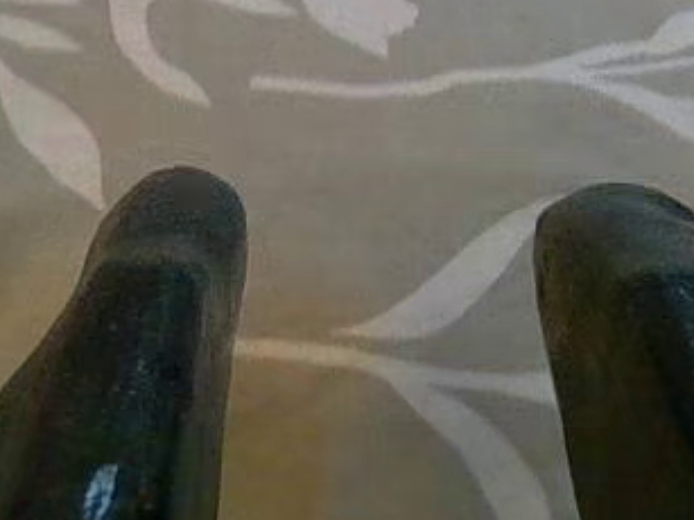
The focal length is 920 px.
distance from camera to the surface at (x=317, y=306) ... 204 millimetres.
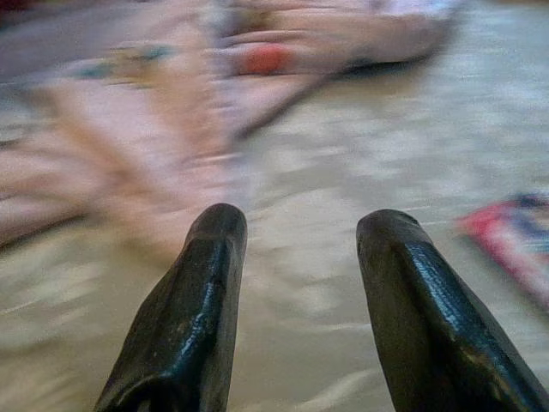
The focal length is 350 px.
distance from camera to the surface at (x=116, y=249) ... 335 millimetres.
